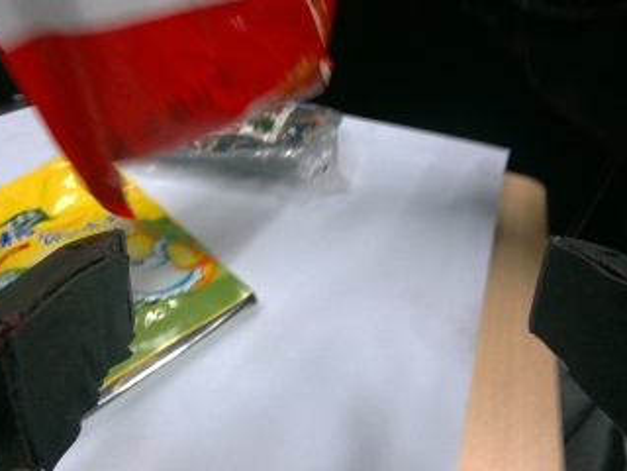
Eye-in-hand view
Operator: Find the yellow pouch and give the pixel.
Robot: (x=22, y=236)
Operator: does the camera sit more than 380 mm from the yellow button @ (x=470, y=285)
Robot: I can't spot any yellow button.
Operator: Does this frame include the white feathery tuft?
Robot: no
